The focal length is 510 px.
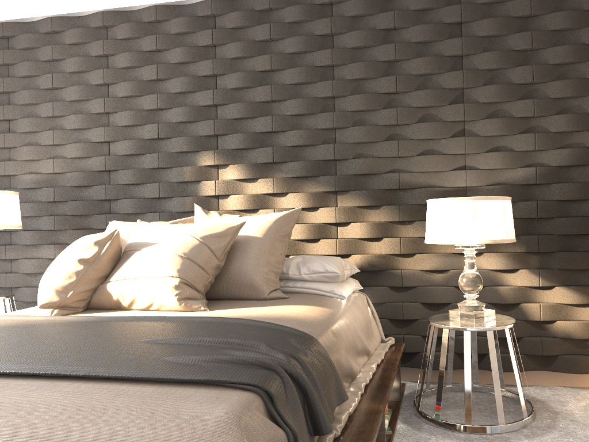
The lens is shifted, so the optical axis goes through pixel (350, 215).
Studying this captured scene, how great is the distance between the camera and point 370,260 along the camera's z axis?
311cm

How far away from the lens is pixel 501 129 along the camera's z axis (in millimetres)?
2982

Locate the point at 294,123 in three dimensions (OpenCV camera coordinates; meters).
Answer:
(-0.35, -0.59, 3.24)

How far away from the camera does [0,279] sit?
3594 mm

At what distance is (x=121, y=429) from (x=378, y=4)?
2784 millimetres

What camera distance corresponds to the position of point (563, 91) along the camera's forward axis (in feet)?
9.60

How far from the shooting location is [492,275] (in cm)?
301

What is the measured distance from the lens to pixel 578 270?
293cm

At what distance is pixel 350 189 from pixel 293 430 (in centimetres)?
200

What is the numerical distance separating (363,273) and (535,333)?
1.07m

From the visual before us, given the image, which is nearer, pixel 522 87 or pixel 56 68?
pixel 522 87

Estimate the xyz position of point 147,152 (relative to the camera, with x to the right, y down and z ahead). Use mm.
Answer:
(-1368, -430, 3418)

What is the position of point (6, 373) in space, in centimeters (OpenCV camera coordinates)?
(-92, 42, 135)

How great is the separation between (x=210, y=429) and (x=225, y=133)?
2.47 m

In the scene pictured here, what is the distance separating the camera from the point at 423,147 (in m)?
3.10

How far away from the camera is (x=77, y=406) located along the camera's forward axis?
1197mm

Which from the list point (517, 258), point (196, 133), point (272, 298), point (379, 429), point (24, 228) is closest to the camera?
point (379, 429)

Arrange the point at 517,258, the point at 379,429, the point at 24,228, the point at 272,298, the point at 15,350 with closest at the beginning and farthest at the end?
the point at 15,350 < the point at 379,429 < the point at 272,298 < the point at 517,258 < the point at 24,228

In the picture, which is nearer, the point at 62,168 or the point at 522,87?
the point at 522,87

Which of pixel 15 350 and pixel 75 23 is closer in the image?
pixel 15 350

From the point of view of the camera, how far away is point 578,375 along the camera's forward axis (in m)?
2.98

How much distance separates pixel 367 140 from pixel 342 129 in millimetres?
187

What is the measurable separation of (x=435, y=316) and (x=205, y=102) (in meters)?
2.01
